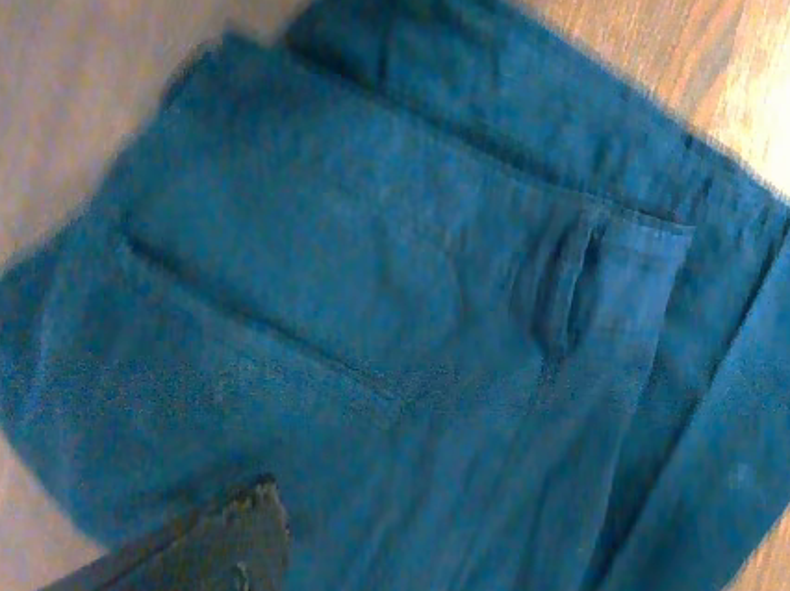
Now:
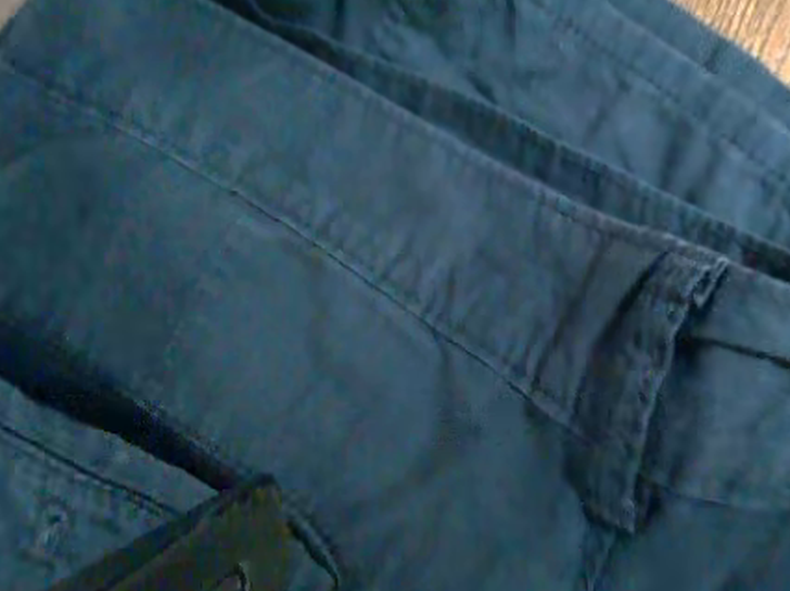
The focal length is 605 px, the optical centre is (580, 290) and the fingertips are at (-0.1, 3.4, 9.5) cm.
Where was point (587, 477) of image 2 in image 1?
[541, 332]
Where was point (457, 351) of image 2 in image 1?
[468, 271]
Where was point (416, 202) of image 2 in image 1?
[440, 188]
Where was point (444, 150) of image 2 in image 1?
[456, 157]
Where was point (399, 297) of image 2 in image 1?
[433, 244]
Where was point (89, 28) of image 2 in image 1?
[231, 84]
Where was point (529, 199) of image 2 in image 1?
[509, 185]
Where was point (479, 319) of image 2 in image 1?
[481, 253]
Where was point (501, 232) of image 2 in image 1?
[492, 204]
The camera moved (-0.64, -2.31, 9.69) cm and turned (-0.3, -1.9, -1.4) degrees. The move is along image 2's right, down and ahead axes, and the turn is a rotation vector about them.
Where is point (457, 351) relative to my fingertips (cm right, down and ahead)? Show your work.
Same point in image 1: (468, 271)
Lens distortion: small
Without the rotation = (468, 271) rotated by (0.3, 1.9, 1.4) degrees = (489, 265)
Disparity in y = 265 - 351 = -86 px
Pixels from centre = 265 - 290 = -25 px
Depth = (focal length × move down - pixels from centre × move ahead) / disparity = (605 × (-2.31) - (-25) × 9.69) / (-86) = (-1397.55 - (-242.25)) / (-86) = -1155.3 / (-86) = 13.4 cm
Right of the camera = (x - centre x) × depth / focal length = (457 - 580) × 13.4 / 605 = -2.7 cm
Down from the camera = (y - centre y) × depth / focal length = (351 - 290) × 13.4 / 605 = 1.4 cm
Offset = (right, down, depth) - fingertips = (-2.7, 1.4, 13.4) - (-0.1, 3.4, 9.5) = (-2.6, -2.0, 3.9) cm
Would the fingertips close on that exact spot? no
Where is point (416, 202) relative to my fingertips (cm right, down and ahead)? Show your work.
Same point in image 1: (440, 188)
Lens distortion: small
Without the rotation = (440, 188) rotated by (0.3, 1.9, 1.4) degrees = (463, 182)
Disparity in x = 463 - 416 = 47 px
Pixels from centre = 463 - 580 = -117 px
Depth = (focal length × move right - pixels from centre × move ahead) / disparity = (605 × (-0.64) - (-117) × 9.69) / 47 = (-387.2 - (-1133.73)) / 47 = 746.53 / 47 = 15.9 cm
Right of the camera = (x - centre x) × depth / focal length = (416 - 580) × 15.9 / 605 = -4.3 cm
Down from the camera = (y - centre y) × depth / focal length = (202 - 290) × 15.9 / 605 = -2.3 cm
Offset = (right, down, depth) - fingertips = (-4.3, -2.3, 15.9) - (-0.1, 3.4, 9.5) = (-4.2, -5.7, 6.4) cm
Would the fingertips close on that exact spot? no
